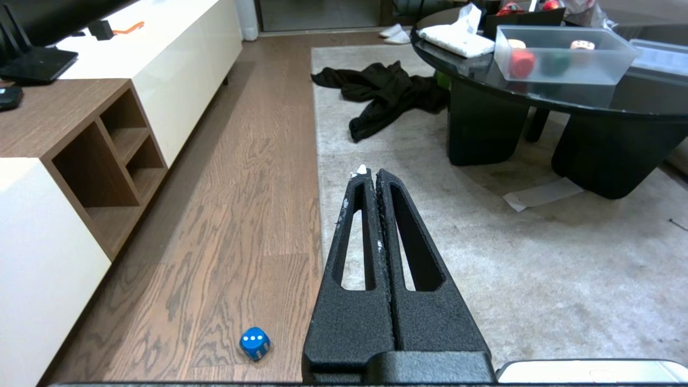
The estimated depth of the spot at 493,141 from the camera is 119.2 cm.
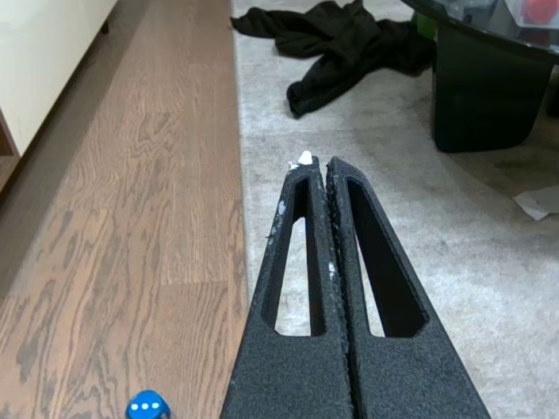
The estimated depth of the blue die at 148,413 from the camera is 72.8 cm.
